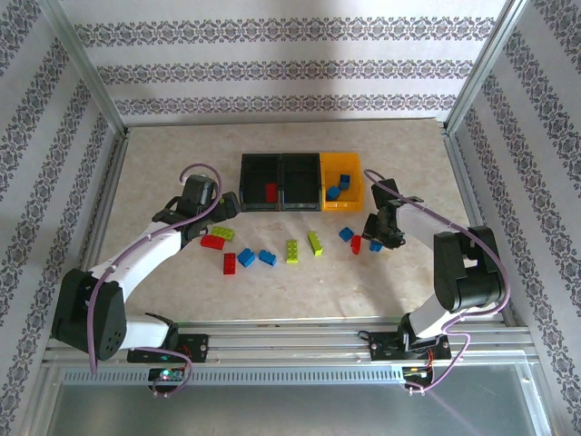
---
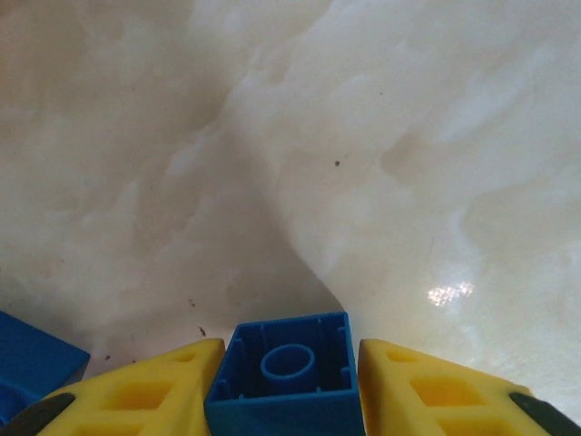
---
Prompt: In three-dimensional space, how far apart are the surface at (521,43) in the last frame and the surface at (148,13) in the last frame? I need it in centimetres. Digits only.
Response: 8.5

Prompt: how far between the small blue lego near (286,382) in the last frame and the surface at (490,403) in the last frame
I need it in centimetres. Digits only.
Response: 4.0

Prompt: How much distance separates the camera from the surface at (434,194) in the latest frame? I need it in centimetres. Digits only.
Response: 8.8

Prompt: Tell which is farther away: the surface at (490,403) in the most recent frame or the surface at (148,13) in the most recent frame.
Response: surface at (148,13) in the most recent frame

